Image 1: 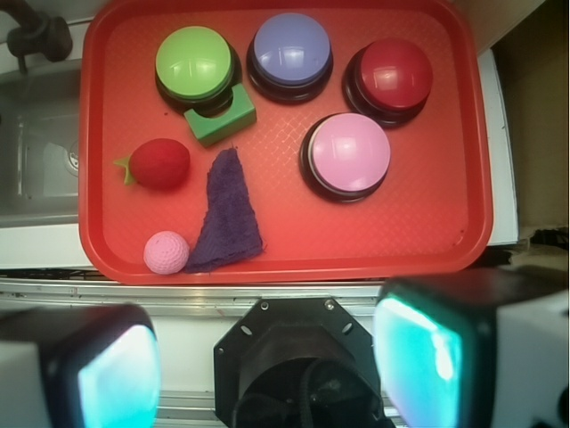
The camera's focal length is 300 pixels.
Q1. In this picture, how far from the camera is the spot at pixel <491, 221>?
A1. The picture puts the spot at pixel <491, 221> at a depth of 11.1 in.

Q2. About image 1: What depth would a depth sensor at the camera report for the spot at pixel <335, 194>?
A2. The spot at pixel <335, 194> appears at a camera distance of 10.7 in.

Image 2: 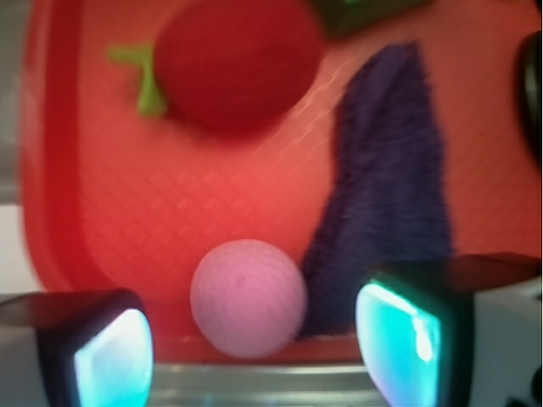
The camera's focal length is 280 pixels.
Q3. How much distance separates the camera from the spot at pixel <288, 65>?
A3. As far as I can tell, the spot at pixel <288, 65> is 3.4 in from the camera.

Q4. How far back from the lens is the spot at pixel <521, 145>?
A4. The estimated depth of the spot at pixel <521, 145> from the camera is 4.6 in.

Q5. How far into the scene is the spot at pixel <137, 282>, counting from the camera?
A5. The range from the camera to the spot at pixel <137, 282> is 4.6 in.

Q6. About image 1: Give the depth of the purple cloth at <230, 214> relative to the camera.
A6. The depth of the purple cloth at <230, 214> is 11.0 in.

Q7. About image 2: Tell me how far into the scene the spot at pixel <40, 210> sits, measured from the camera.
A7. The spot at pixel <40, 210> lies at roughly 4.1 in from the camera.

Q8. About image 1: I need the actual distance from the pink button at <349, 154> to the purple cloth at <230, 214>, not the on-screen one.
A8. The actual distance between the pink button at <349, 154> and the purple cloth at <230, 214> is close to 4.8 in.

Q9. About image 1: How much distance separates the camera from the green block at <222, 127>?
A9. The green block at <222, 127> lies at roughly 10.7 in from the camera.

